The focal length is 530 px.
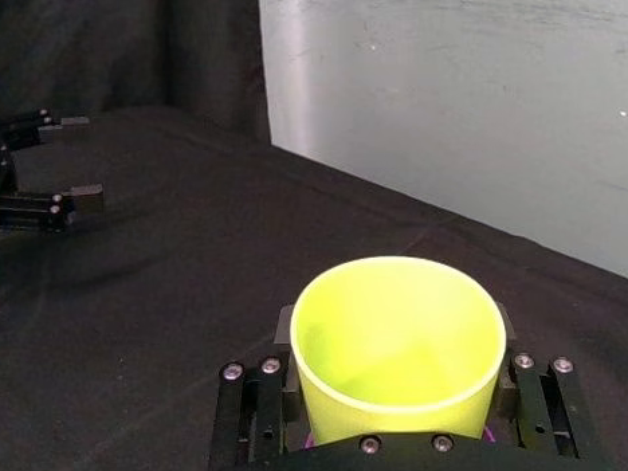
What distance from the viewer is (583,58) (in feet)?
1.91

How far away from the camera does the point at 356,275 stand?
17.8 centimetres

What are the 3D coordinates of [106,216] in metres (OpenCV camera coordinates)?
(-0.196, -0.018, 0.518)

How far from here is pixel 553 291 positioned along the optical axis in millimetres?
363

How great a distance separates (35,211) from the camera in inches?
13.09

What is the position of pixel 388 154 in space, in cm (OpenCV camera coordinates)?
(12.8, -13.8, 89.5)

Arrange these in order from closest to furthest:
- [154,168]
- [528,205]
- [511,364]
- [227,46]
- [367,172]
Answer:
[511,364]
[154,168]
[528,205]
[227,46]
[367,172]

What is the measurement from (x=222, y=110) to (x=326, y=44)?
0.21 metres

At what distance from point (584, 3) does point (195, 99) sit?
600 mm

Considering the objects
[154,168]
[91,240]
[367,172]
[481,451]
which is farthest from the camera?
[367,172]

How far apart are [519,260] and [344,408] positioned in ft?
0.99

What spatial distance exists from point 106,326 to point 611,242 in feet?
1.91

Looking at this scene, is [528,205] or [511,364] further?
[528,205]

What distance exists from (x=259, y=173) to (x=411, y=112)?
1.118 feet

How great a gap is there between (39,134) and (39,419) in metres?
0.20

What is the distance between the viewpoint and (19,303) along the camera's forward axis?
0.40 meters

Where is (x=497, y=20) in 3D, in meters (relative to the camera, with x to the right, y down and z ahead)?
(0.233, -0.274, 0.648)

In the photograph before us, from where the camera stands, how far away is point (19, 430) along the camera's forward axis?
298 millimetres

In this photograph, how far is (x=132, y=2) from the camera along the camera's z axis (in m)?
0.78

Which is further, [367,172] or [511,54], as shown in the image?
[367,172]

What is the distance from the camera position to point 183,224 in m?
0.49

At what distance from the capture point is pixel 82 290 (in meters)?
0.41

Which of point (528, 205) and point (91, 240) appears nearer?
point (91, 240)
